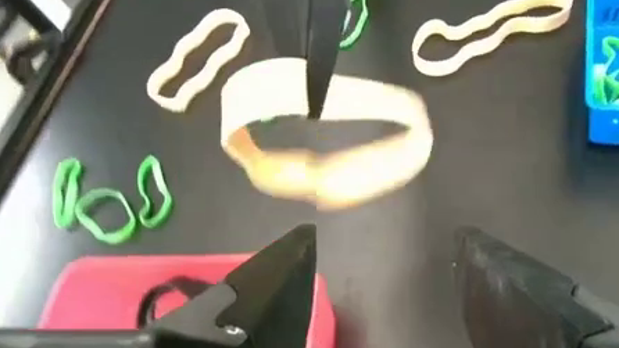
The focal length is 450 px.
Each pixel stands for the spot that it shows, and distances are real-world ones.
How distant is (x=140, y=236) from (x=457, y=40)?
338 millimetres

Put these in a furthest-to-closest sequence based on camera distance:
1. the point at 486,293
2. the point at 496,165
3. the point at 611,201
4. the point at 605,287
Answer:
the point at 496,165, the point at 611,201, the point at 605,287, the point at 486,293

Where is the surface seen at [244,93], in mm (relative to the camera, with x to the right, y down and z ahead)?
(-19, -24, 134)

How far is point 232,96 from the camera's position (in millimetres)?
137

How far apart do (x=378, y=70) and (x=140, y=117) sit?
0.843 feet

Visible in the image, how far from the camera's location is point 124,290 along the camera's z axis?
33.5cm

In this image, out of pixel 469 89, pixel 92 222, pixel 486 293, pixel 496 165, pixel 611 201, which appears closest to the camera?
pixel 486 293

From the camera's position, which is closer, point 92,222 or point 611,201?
point 611,201

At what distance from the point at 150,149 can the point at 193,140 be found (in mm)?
48

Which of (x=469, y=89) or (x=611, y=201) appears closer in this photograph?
(x=611, y=201)

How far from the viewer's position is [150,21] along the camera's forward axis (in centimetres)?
59.0

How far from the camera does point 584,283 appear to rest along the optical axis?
272mm

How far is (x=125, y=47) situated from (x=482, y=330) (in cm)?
58.5

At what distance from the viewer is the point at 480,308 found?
8.5 centimetres

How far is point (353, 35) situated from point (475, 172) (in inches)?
7.94

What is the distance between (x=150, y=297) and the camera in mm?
308

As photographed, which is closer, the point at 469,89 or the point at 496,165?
the point at 496,165

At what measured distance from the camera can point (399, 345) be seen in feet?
0.946

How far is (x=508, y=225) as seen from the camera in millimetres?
307

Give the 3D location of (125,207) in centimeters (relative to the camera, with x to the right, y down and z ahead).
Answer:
(-16.9, 3.1, 42.8)

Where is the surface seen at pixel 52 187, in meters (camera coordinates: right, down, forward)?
(-0.261, 0.014, 0.474)

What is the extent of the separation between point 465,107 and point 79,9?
21.48 inches

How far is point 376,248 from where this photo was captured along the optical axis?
0.329 m
